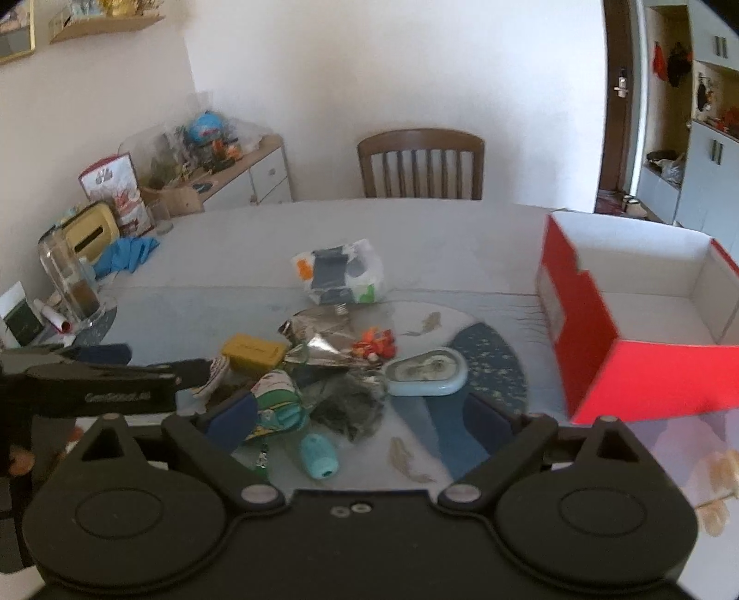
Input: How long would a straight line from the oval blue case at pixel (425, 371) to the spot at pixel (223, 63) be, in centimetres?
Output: ~140.3 centimeters.
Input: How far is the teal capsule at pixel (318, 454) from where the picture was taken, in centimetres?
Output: ~25.0 centimeters.
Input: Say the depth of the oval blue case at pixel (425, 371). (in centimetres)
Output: ~31.0 centimeters.
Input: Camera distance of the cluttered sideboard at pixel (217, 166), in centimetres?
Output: ~98.5 centimeters.
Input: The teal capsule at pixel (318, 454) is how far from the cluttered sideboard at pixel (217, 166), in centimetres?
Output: ~104.5 centimeters.
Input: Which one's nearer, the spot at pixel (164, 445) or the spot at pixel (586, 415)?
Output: The spot at pixel (164, 445).
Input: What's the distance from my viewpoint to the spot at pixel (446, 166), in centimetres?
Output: ~113.4 centimeters.
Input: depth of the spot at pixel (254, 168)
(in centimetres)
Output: ~104.2 centimeters.
